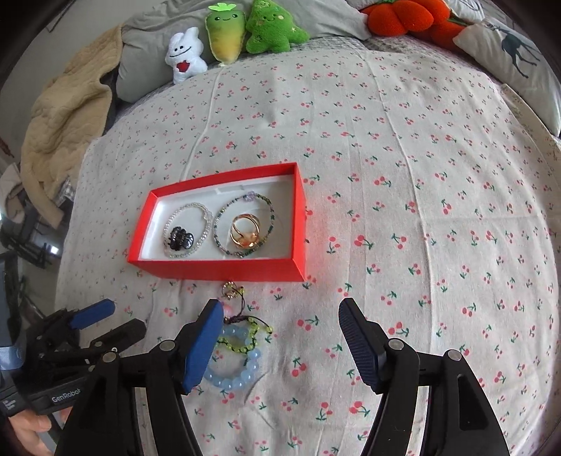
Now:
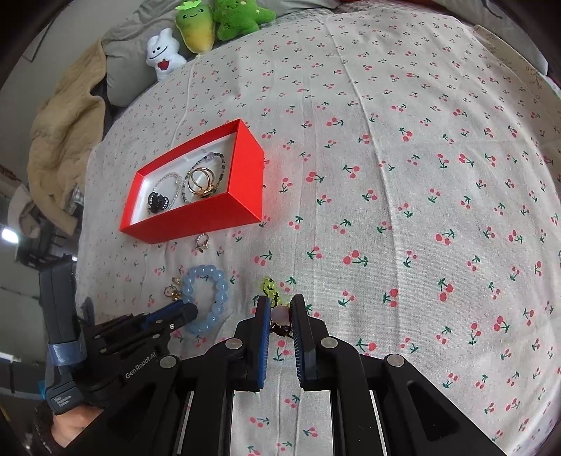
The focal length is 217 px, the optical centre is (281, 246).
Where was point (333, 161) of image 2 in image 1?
[382, 227]
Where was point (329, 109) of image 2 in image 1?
[377, 165]
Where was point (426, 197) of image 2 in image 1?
[458, 273]
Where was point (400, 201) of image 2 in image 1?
[439, 276]
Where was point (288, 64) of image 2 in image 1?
[328, 99]
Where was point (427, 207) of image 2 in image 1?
[459, 283]
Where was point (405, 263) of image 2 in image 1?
[437, 333]
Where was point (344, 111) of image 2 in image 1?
[392, 171]
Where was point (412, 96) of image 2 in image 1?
[450, 163]
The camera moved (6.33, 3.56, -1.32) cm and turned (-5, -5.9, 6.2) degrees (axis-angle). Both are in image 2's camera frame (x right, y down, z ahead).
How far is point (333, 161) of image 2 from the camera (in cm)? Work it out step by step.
Same point in image 1: (382, 227)
Lens distortion: too large to triangulate
Depth ≈ 19.2 cm
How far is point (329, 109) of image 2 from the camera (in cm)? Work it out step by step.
Same point in image 1: (377, 165)
Lens distortion: too large to triangulate
Depth ≈ 20.8 cm
